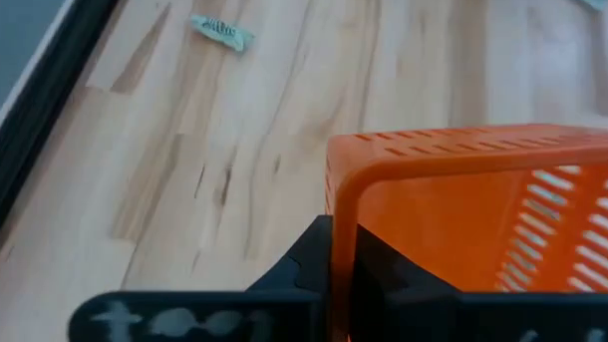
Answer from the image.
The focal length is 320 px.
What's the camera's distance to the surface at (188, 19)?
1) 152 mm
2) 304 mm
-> 2) 304 mm
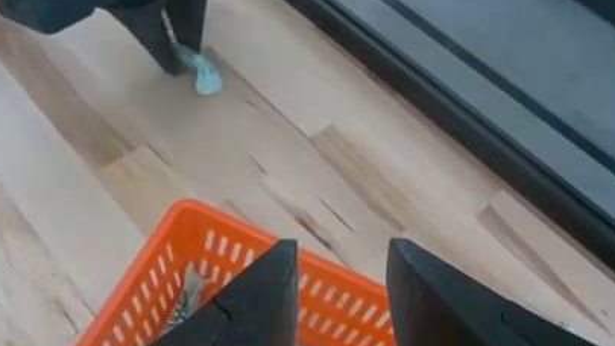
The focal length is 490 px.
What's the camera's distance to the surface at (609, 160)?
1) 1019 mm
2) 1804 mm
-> 2) 1804 mm
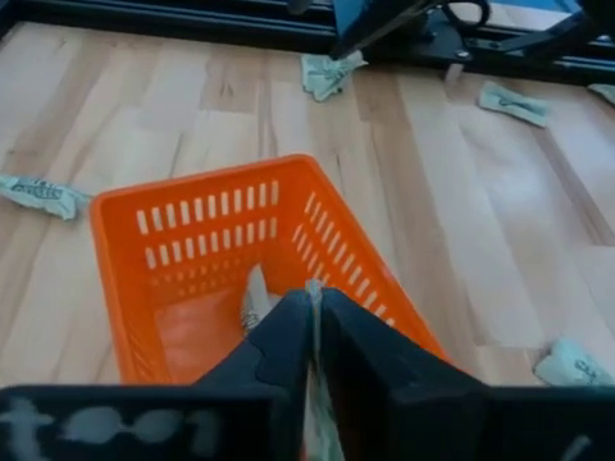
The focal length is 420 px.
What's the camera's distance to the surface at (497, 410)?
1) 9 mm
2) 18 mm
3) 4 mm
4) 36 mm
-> 4) 36 mm
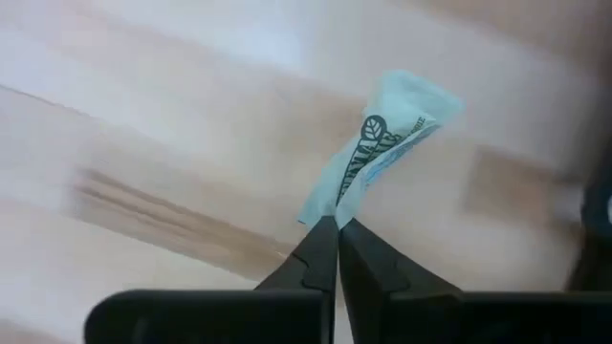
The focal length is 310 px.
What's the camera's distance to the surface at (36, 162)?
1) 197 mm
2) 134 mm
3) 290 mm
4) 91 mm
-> 2) 134 mm
